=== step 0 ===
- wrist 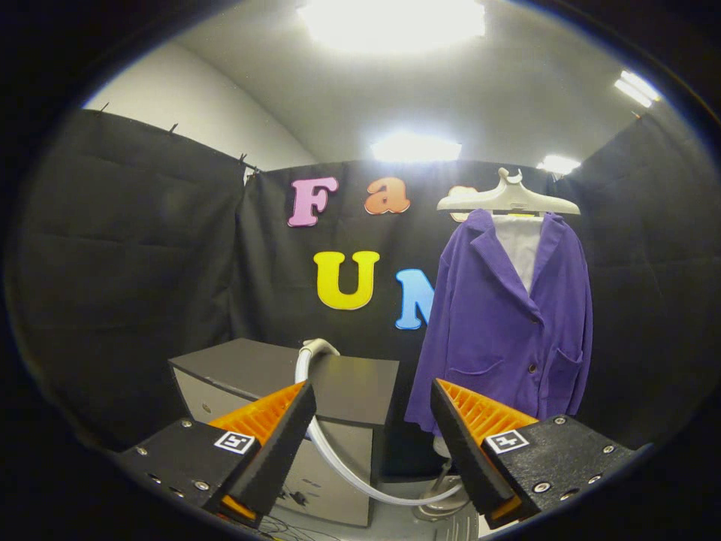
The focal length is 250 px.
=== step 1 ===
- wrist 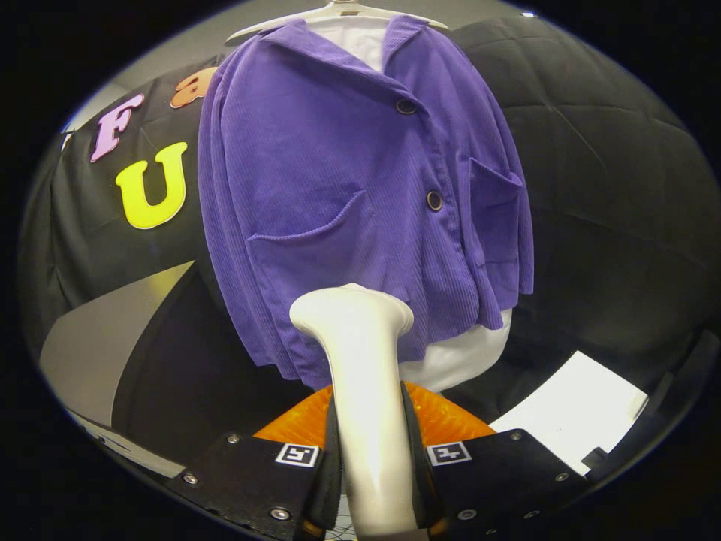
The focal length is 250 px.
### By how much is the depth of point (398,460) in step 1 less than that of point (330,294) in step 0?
1093 mm.

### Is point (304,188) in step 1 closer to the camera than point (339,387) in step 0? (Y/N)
Y.

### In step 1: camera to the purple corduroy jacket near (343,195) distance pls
221 mm.

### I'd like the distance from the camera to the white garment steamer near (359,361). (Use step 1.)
124 mm.

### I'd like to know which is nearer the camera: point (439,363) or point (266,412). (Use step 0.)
Point (266,412).

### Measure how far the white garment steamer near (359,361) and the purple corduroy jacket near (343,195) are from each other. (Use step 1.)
168 mm.

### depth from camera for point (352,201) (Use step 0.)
1235 mm.

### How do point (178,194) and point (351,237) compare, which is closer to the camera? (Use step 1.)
Point (351,237).

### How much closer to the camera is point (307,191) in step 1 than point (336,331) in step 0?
917 mm.

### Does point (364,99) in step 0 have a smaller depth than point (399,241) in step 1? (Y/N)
N.

